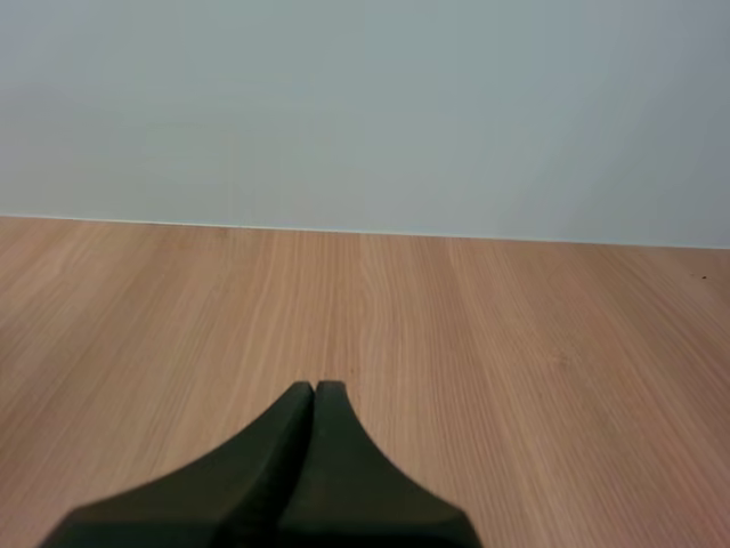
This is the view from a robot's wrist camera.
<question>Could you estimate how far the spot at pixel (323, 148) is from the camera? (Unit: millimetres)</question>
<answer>I'd estimate 381 mm.</answer>
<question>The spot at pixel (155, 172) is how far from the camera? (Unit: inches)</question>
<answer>15.3 in.</answer>
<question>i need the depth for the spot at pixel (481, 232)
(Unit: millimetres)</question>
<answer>Around 435 mm.</answer>
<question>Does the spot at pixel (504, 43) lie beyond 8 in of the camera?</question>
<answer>Yes</answer>
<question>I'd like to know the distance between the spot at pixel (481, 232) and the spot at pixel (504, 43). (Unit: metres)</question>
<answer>approx 0.167 m</answer>
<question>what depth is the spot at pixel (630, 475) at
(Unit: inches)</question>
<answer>9.5 in or so.</answer>
